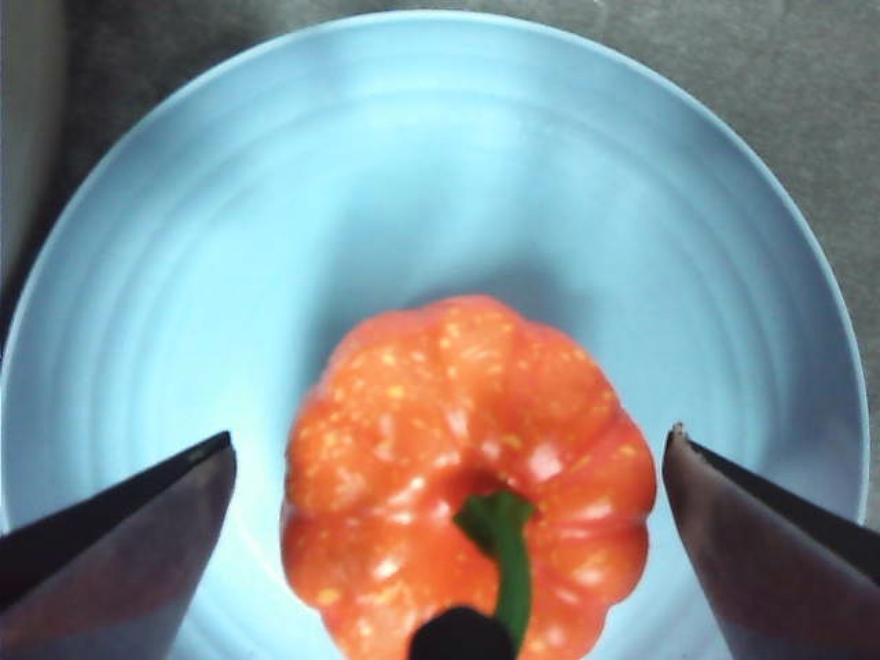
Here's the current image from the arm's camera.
At what distance from the camera does the plate near (180, 248) appear (inches)? Number only.
6.3
The gripper tips — how far from the pumpkin near (475, 528) (inches)? Number only.
1.3
Where does the plate near (180, 248) sit laterally compared with the fingertips (inches)? Number only. Count right as positive.
-2.7
